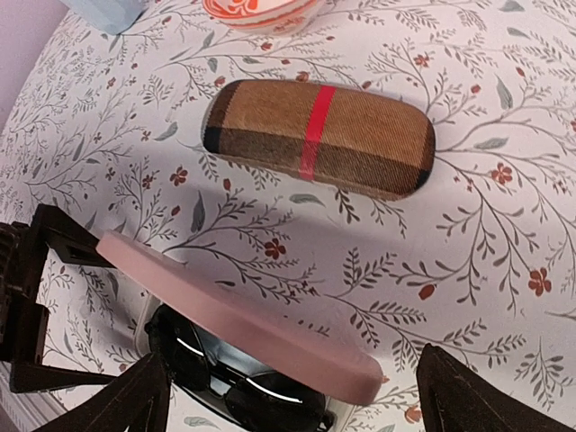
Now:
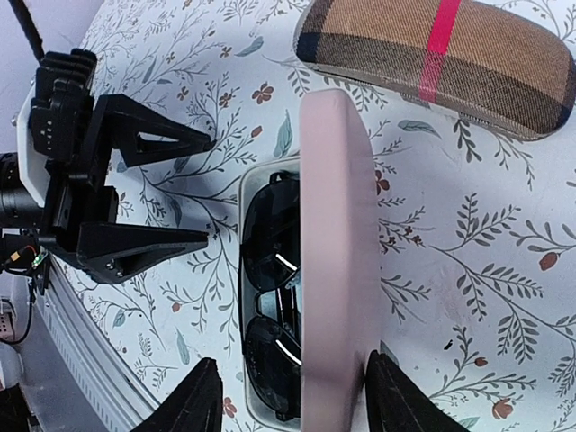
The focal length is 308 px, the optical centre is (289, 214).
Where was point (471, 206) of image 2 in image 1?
[353, 258]
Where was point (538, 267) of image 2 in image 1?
[418, 298]
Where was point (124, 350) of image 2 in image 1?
hidden
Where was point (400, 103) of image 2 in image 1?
[290, 180]
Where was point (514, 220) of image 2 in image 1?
[391, 264]
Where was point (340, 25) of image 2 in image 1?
[237, 121]
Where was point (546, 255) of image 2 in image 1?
[424, 287]
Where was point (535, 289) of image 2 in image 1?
[419, 315]
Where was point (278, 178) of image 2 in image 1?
moved
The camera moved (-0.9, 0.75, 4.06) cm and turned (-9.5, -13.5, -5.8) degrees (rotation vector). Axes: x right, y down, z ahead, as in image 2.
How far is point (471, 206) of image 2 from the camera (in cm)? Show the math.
Match in image 1: (353, 258)
Lens distortion: too large to triangulate
Depth by eye ≈ 13.5 cm
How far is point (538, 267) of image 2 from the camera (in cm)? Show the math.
Match in image 1: (418, 298)
Lens distortion: too large to triangulate
Depth by eye ≈ 11.4 cm
